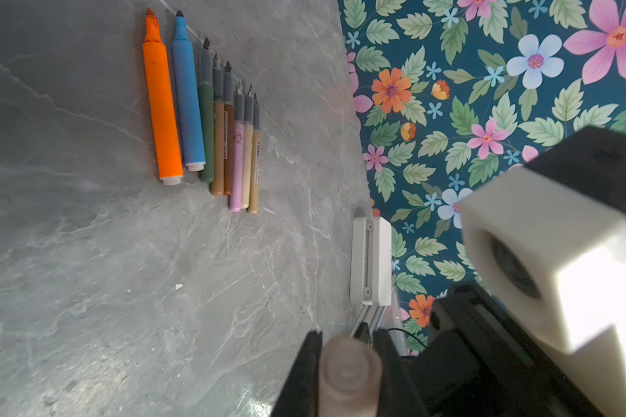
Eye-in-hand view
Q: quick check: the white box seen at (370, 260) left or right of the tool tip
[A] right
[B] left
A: [A] right
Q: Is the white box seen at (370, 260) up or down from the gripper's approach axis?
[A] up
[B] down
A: [B] down
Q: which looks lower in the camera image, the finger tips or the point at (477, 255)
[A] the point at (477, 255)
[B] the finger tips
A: [B] the finger tips
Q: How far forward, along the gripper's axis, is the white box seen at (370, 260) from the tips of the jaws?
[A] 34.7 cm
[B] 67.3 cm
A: [A] 34.7 cm
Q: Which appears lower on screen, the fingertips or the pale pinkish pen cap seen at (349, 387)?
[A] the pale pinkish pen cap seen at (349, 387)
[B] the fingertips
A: [A] the pale pinkish pen cap seen at (349, 387)
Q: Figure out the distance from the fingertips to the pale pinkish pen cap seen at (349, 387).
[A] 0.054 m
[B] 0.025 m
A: [B] 0.025 m
